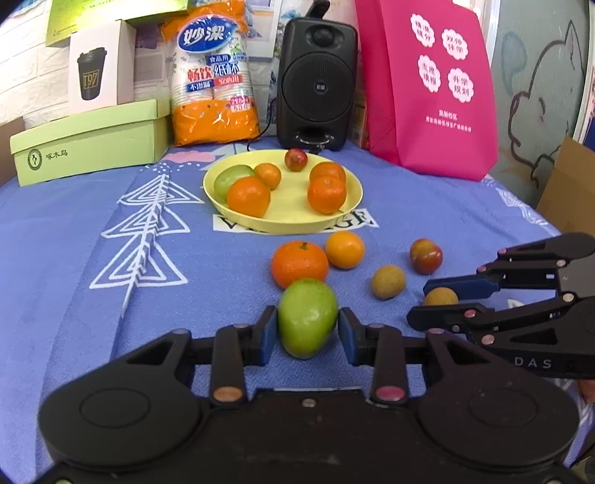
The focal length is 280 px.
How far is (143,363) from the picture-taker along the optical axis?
7.0 centimetres

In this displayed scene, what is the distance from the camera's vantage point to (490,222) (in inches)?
13.26

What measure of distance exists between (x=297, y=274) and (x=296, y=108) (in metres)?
0.317

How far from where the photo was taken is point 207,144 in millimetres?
423

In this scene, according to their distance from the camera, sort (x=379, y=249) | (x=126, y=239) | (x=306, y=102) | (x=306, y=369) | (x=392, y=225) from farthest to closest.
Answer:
(x=306, y=102) → (x=392, y=225) → (x=379, y=249) → (x=126, y=239) → (x=306, y=369)

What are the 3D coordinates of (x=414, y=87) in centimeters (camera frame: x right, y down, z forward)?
(17.6, -26.0, 37.8)

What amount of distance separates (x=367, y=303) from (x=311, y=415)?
0.502 feet

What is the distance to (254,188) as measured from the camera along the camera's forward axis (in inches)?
9.85

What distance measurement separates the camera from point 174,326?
15.5 centimetres

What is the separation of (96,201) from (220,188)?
0.156 meters

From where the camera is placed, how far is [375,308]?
19.5 centimetres

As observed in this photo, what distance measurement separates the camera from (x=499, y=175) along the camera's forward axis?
0.790m

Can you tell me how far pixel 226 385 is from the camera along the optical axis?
0.205ft

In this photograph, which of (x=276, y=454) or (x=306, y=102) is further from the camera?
(x=306, y=102)

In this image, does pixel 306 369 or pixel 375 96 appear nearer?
pixel 306 369

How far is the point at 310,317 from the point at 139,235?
17.7cm

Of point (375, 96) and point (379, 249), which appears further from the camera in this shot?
point (375, 96)

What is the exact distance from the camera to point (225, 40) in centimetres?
34.7

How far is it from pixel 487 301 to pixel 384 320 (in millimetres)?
107

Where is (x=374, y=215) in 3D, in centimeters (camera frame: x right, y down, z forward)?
(7.6, -3.4, 30.7)

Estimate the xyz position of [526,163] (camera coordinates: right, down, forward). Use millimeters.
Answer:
(869, -323, 805)

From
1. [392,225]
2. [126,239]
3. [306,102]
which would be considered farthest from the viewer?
[306,102]

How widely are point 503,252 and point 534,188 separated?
3.796 feet
